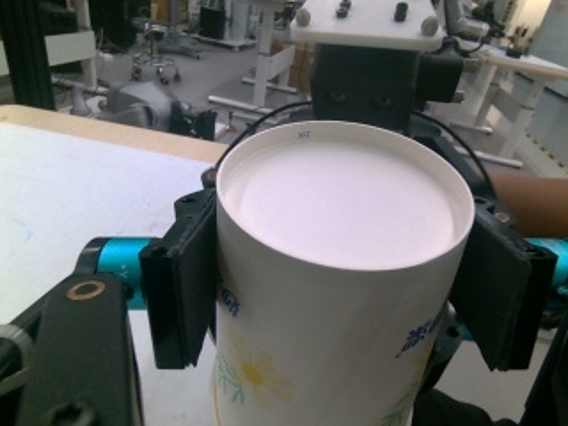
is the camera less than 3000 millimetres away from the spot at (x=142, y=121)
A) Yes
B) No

A

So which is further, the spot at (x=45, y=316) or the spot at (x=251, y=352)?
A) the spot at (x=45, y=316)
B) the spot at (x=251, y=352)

B

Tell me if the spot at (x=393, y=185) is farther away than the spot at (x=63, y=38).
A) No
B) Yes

A

